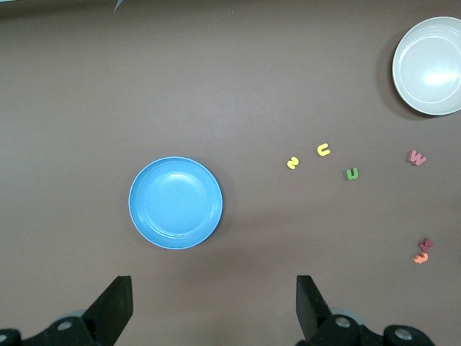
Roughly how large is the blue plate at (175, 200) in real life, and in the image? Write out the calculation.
Physical size ≈ 19.8 cm
Opposite edges: (175, 156), (175, 249)
Apparent size = 249 − 156 = 93 px
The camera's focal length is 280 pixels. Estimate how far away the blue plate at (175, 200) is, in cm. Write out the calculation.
Depth = focal length × physical size ÷ apparent size = 280 × 19.8 ÷ 93 = 59.6 cm
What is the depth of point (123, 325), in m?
0.136
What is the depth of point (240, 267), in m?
0.625
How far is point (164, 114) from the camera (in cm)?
60.0
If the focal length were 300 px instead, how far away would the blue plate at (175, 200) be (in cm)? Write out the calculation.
Depth = focal length × physical size ÷ apparent size = 300 × 19.8 ÷ 93 = 63.9 cm
